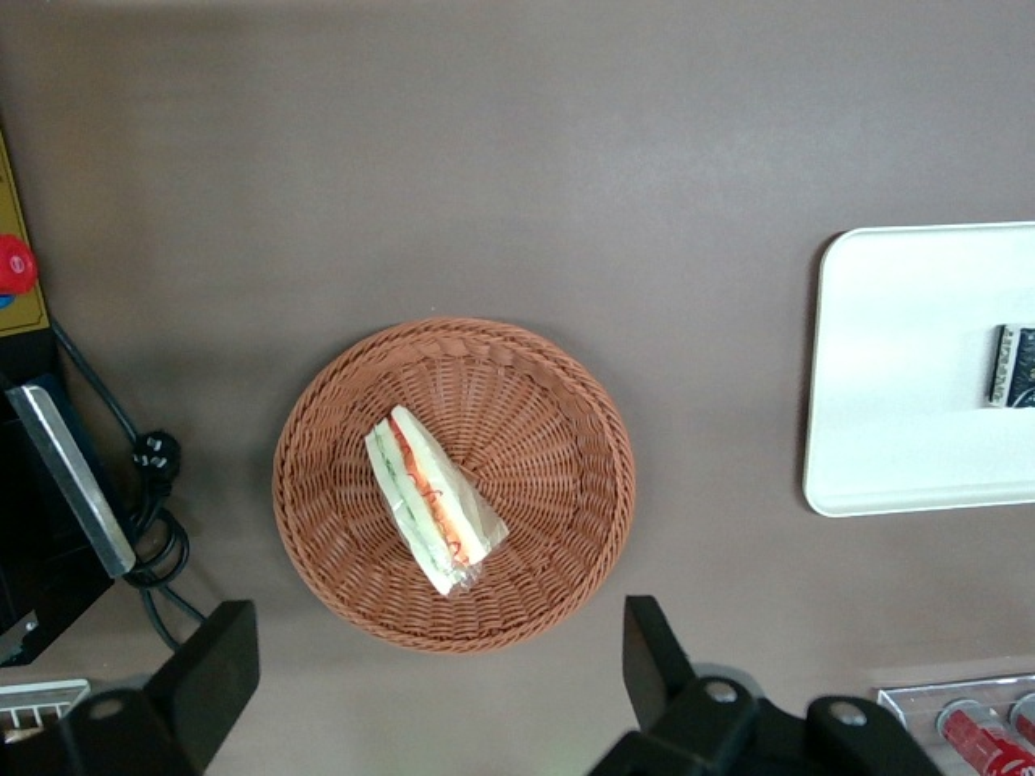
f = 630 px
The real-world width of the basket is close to 11 inches.
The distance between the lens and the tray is 22 inches.
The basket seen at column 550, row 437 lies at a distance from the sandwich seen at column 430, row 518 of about 5 inches.
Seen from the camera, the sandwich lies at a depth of 18 inches.
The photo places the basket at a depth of 21 inches.
